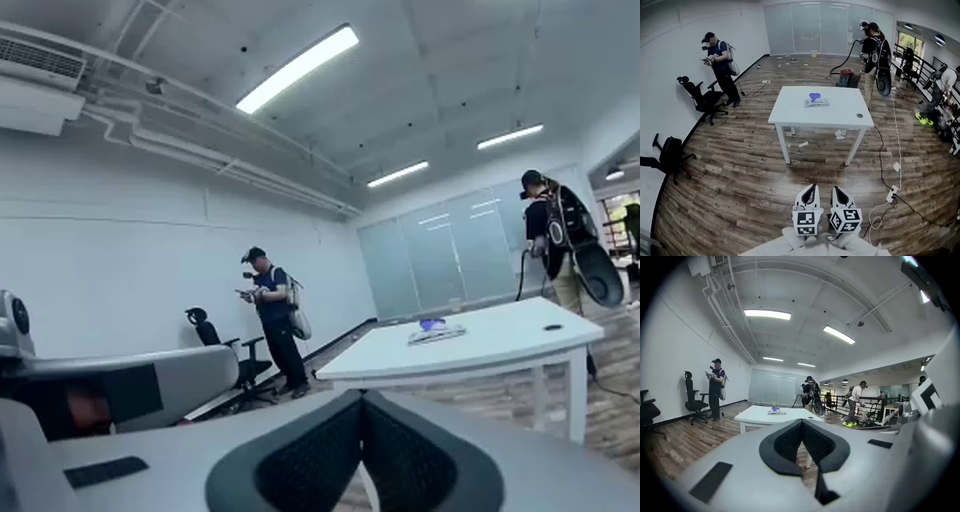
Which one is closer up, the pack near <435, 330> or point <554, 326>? Point <554, 326>.
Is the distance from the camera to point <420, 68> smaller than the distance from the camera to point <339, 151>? Yes.
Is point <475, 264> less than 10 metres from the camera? Yes.
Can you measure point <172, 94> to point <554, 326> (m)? 3.61 metres.
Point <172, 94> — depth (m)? 2.36 metres.
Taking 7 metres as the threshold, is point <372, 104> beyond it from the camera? No.
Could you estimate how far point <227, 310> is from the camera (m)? 2.87 metres.
